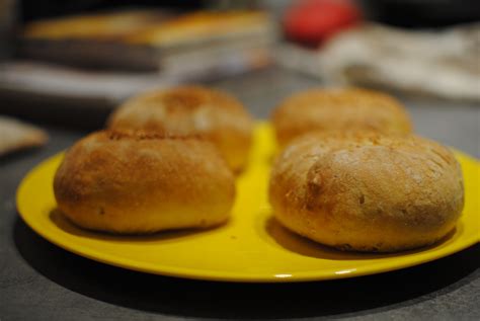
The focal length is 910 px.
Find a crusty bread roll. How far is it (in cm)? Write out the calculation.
Position in the image: (367, 190)
Endpoints: (269, 184), (462, 194)
Apparent size = sqrt((462 - 269)^2 + (194 - 184)^2) = 193 px
Real size ≈ 9.3 cm
Distance from the camera = focal length * real size / apparent size = 910 * 9.3 / 193 = 43.8 cm
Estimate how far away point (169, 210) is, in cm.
45.7
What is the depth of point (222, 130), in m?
0.560
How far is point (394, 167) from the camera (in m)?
0.438
